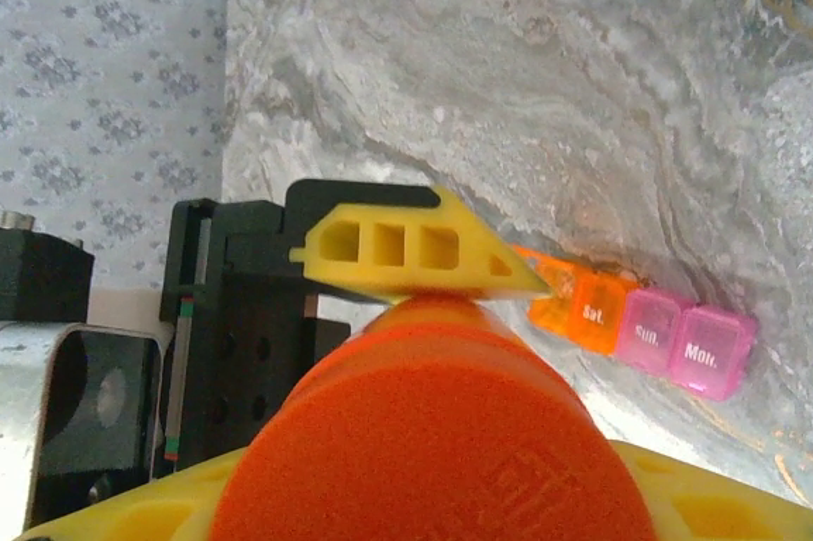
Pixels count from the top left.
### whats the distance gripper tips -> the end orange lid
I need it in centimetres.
4.0

